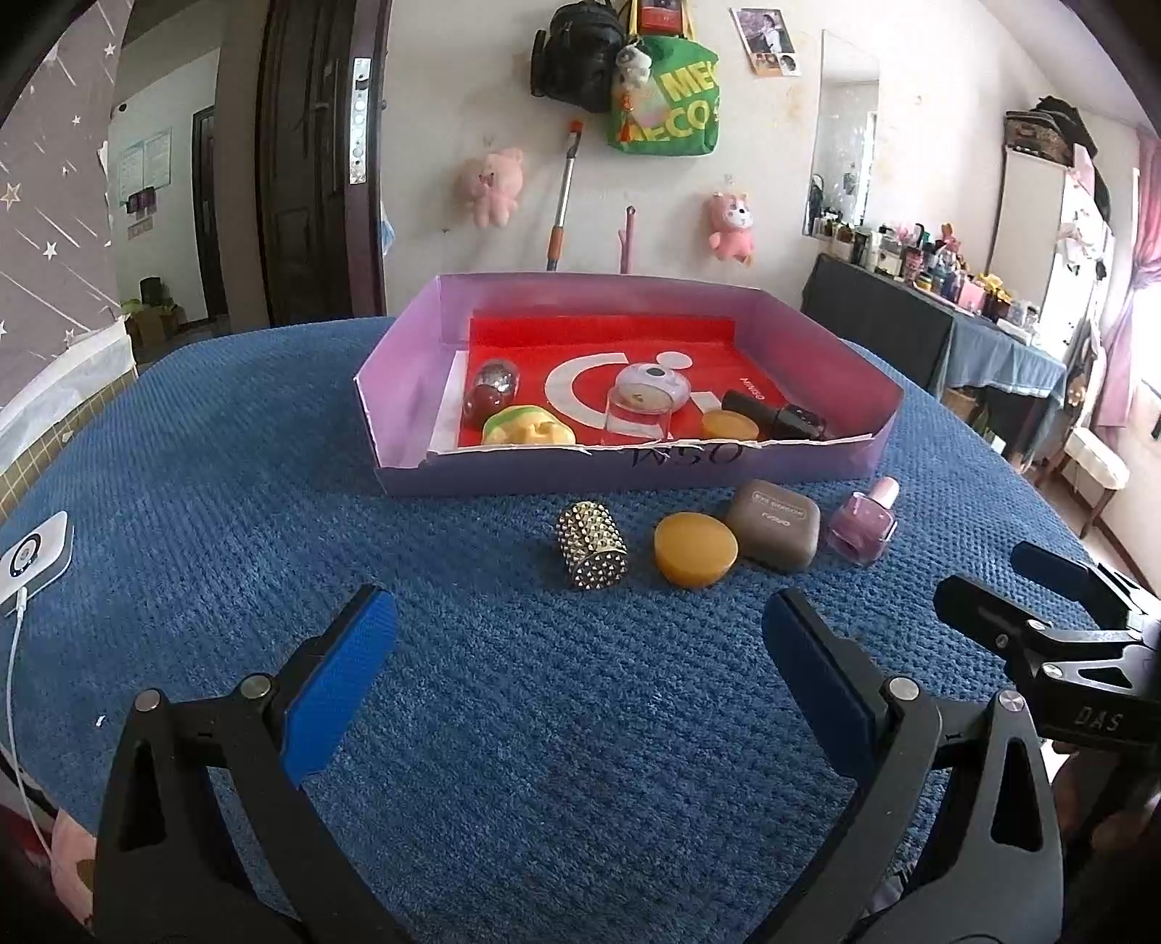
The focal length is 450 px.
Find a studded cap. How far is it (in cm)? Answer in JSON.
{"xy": [592, 545], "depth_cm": 17.7}
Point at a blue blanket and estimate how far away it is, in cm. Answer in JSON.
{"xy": [218, 473], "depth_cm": 22.5}
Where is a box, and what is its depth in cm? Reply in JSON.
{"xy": [625, 473], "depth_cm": 22.0}
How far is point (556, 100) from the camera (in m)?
0.983
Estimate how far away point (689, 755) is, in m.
0.125
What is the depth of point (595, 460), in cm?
20.9
